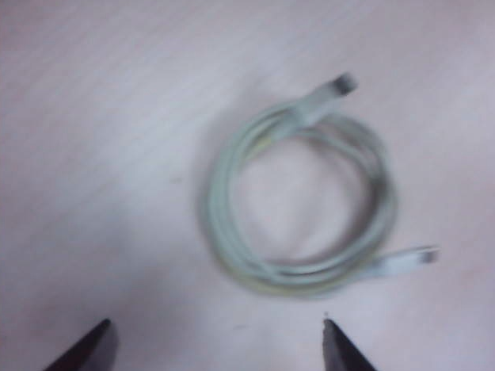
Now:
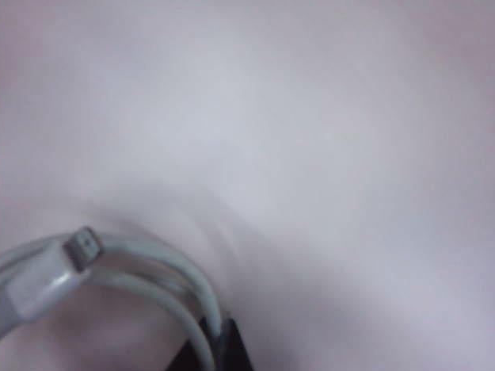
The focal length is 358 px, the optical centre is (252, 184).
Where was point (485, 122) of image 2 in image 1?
out of view
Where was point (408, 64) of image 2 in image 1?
out of view
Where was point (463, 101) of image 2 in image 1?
out of view
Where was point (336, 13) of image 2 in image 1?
[476, 25]
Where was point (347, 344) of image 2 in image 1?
[457, 223]
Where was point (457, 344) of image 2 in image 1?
out of view
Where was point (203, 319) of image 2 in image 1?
on the gripper
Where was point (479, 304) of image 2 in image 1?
out of view
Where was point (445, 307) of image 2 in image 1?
out of view
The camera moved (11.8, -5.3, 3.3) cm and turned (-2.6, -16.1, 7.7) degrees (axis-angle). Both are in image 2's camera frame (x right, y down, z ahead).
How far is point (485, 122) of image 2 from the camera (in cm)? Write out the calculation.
In image 1: out of view, so can't triangulate
Depth by eye ≈ 10.7 cm
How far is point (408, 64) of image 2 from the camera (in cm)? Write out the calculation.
In image 1: out of view, so can't triangulate
Depth by eye ≈ 10.5 cm
